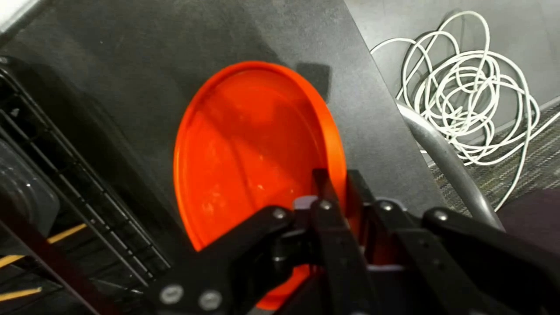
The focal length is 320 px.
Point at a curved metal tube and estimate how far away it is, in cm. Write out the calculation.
Position in the image: (432, 141)
Endpoints: (442, 171), (459, 158)
Size in the image = √((459 - 442)² + (171 - 158)²) = 21 px
Physical size ≈ 2.4 cm
Distance from the camera = focal length × physical size / size in the image = 320 × 2.4 / 21 = 36.6 cm
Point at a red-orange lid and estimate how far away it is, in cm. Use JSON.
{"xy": [257, 136], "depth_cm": 22.2}
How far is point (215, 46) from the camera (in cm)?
23.2
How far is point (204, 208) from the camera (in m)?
0.24
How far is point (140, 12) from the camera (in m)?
0.22
